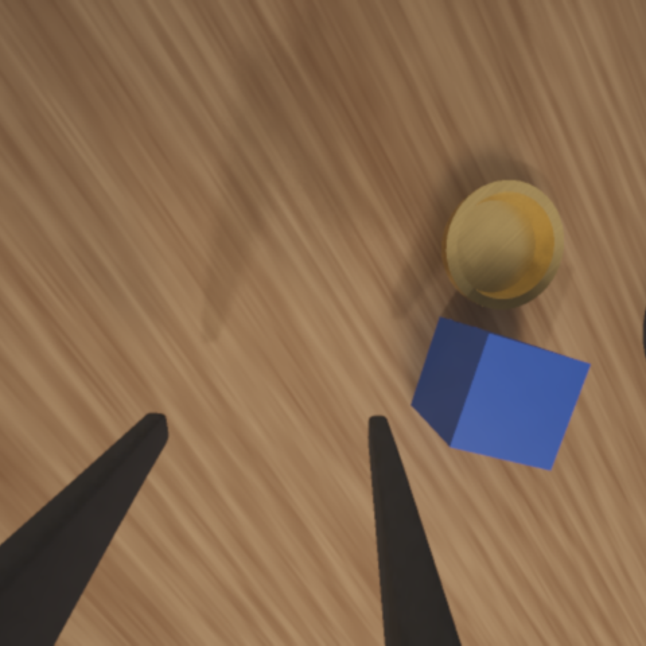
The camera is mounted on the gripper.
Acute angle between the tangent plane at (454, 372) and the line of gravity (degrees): 0
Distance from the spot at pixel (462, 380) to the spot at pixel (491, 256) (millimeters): 65
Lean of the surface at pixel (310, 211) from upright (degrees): 90
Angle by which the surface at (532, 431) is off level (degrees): 0
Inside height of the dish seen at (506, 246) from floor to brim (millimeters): 10
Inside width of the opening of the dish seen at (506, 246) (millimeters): 46
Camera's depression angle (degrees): 79
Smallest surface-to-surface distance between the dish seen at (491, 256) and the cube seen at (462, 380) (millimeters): 10
